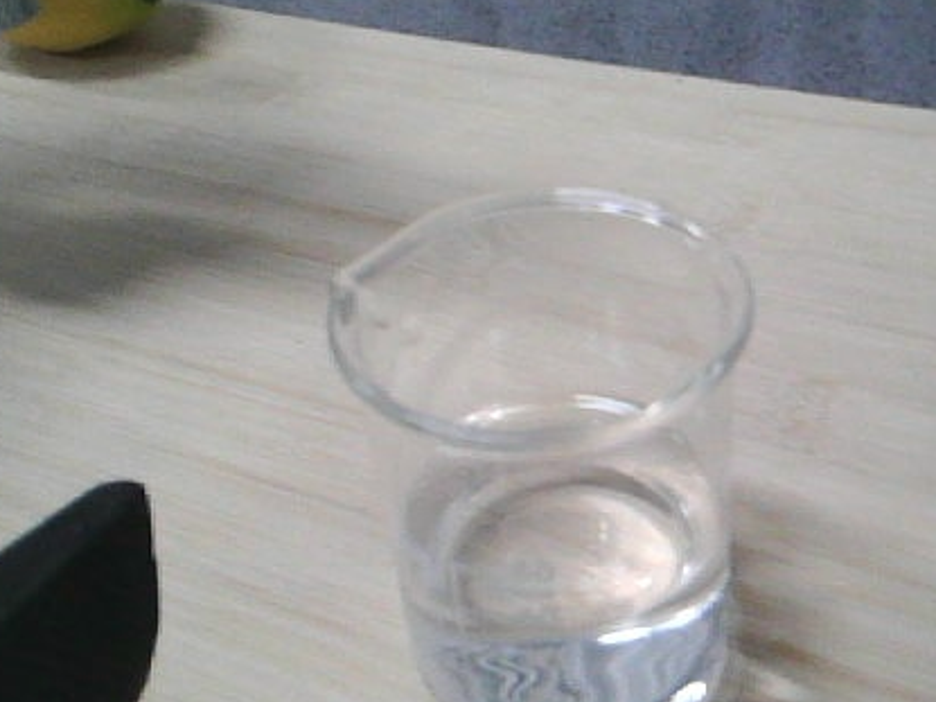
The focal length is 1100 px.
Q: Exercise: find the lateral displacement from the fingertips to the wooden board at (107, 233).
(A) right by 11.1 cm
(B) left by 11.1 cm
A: B
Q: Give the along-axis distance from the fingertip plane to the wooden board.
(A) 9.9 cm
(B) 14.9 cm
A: B
